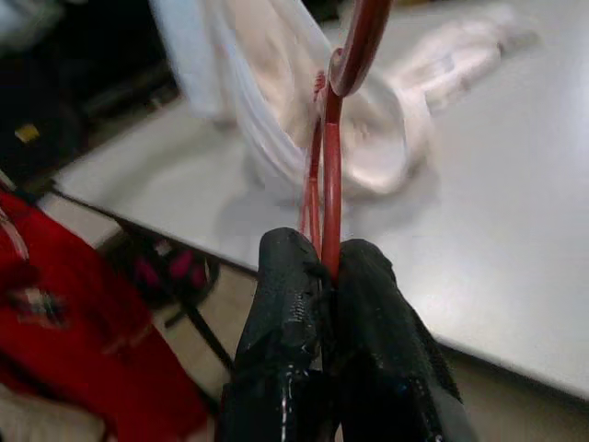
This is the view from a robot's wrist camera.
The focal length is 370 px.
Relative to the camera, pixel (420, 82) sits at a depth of 17.7 inches.
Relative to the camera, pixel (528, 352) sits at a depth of 7.3 inches.
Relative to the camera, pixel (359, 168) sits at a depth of 12.0 inches.
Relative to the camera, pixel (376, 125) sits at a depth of 12.4 inches.
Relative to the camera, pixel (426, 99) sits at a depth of 16.9 inches.
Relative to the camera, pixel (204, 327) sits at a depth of 38.4 inches.
